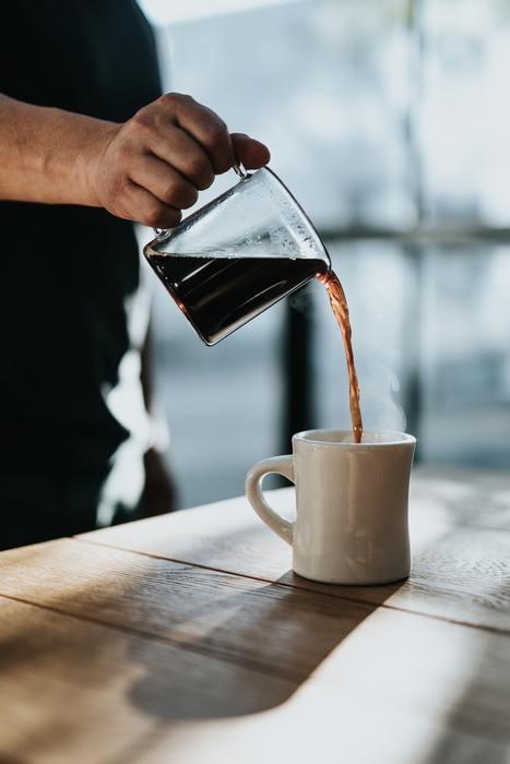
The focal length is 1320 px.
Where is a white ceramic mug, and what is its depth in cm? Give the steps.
Pixel: (344, 504)
Edges: (309, 430), (381, 583)
Span in pixels = √((381 - 309)² + (583 - 430)²) = 169 px
True span ≈ 10.9 cm
Distance from the camera = focal length × true span / span in pixels = 1320 × 10.9 / 169 = 85.1 cm
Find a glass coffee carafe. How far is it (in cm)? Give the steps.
Pixel: (238, 254)
Edges: (175, 298), (301, 211)
Span in pixels = √((301 - 175)² + (298 - 211)²) = 153 px
True span ≈ 10.3 cm
Distance from the camera = focal length × true span / span in pixels = 1320 × 10.3 / 153 = 88.9 cm
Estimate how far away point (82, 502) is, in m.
1.175
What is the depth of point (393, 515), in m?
0.862
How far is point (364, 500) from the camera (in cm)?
85.2
